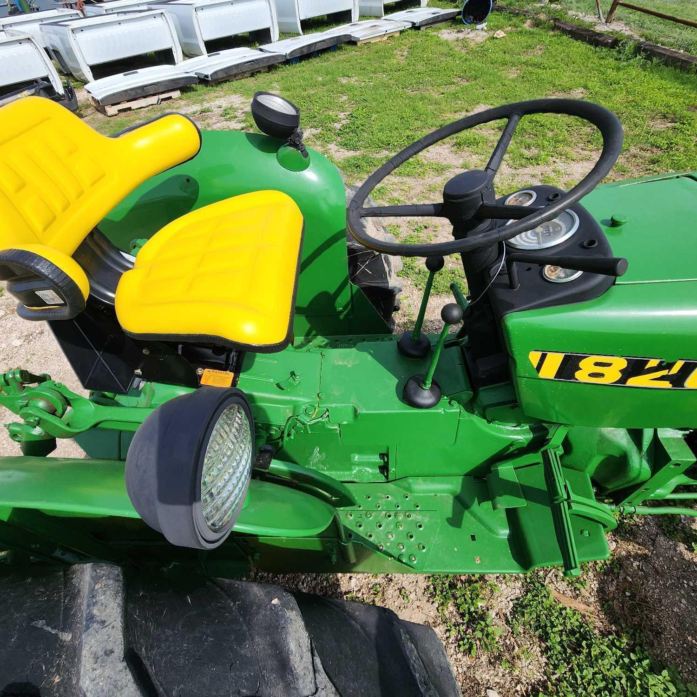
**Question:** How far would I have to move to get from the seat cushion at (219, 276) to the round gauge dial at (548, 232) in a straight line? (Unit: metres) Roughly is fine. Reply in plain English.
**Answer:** Around 0.60 m, point to point.

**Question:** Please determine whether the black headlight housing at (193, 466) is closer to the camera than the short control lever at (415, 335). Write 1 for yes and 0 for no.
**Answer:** 1

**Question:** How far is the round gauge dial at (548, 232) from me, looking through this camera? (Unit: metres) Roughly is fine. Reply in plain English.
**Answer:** It's roughly 0.86 m from the lens.

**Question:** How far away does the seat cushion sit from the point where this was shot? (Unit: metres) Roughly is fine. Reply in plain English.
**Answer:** That's 1.08 m.

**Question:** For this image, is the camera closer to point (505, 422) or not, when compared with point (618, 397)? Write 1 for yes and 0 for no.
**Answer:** 0

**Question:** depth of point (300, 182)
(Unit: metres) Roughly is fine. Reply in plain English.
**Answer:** 1.30 m or so.

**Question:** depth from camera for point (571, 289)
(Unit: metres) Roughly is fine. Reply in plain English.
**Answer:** Its depth is about 0.82 m.

